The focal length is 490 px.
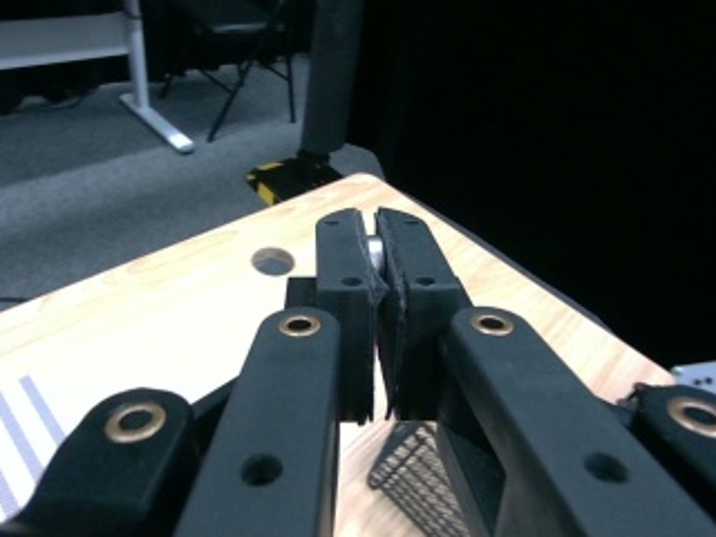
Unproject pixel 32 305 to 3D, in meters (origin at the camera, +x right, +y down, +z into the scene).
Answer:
(-0.315, 0.036, 0.454)

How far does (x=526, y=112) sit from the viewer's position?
3.982 feet

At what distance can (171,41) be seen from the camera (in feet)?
7.418

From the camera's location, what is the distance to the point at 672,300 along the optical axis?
1.100 m

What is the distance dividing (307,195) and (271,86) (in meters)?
2.065

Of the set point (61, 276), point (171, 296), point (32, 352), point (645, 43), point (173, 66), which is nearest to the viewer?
point (32, 352)

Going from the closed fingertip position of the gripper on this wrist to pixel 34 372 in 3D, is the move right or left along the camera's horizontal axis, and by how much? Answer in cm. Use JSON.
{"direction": "left", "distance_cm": 27.9}

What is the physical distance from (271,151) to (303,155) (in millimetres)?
339

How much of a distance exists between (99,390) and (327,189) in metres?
0.406

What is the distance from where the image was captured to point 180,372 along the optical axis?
0.434 m

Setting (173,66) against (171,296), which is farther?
(173,66)

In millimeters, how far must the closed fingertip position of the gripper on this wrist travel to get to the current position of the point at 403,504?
338

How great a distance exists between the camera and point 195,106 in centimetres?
221.1

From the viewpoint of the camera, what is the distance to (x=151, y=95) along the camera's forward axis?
2216 mm

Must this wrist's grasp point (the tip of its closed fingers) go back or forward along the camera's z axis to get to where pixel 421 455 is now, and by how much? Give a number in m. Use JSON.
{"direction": "forward", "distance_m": 0.303}

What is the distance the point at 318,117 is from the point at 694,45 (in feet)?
3.452

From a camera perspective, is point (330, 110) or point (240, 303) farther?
point (330, 110)

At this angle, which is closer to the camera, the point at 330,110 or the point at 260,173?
the point at 330,110

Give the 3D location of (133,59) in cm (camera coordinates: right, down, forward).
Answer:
(-89.8, -83.6, 189.3)

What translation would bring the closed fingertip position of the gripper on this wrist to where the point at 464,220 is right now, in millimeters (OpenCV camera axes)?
(319, -141, 1377)

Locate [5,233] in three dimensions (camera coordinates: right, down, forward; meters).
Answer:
(-1.066, -0.105, 1.415)

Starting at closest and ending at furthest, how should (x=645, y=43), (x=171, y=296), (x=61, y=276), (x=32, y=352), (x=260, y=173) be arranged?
(x=32, y=352) → (x=171, y=296) → (x=645, y=43) → (x=61, y=276) → (x=260, y=173)

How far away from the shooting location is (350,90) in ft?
5.302

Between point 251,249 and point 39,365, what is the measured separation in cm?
24.8

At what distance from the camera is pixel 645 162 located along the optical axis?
1.044 metres

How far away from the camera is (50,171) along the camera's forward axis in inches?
65.85

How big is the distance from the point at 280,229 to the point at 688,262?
0.906 meters
